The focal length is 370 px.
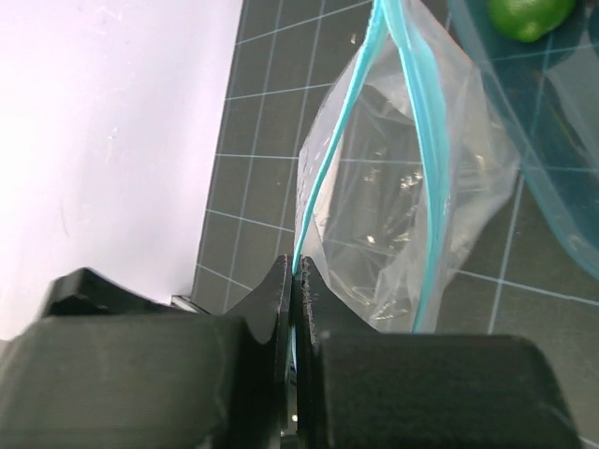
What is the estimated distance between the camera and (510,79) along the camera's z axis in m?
0.355

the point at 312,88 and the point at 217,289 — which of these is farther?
the point at 217,289

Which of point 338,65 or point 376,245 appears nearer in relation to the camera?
point 376,245

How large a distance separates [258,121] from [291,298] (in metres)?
0.564

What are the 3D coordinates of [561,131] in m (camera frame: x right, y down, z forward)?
(0.231, -0.082, 0.321)

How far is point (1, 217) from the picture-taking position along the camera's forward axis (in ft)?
1.788

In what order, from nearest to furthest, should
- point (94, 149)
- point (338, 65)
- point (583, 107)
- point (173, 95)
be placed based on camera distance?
point (583, 107)
point (338, 65)
point (94, 149)
point (173, 95)

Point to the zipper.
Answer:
(432, 150)

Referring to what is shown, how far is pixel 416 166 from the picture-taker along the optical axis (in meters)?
0.419

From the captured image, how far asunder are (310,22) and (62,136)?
0.432 m

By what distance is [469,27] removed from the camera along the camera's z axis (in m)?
0.314

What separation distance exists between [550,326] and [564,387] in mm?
49

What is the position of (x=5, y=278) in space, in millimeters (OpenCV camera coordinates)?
(-457, 84, 560)

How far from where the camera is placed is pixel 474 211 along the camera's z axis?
1.179 feet

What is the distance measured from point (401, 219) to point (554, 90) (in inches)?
7.39

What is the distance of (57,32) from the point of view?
1.816 ft

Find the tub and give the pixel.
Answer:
(524, 140)

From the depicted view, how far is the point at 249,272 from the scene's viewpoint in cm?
60.3

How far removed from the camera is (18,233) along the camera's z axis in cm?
56.3
